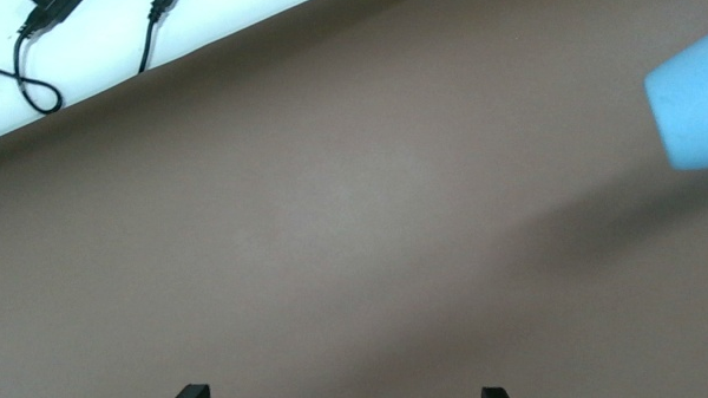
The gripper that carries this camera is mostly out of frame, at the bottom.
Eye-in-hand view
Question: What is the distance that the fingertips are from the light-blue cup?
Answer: About 21 centimetres

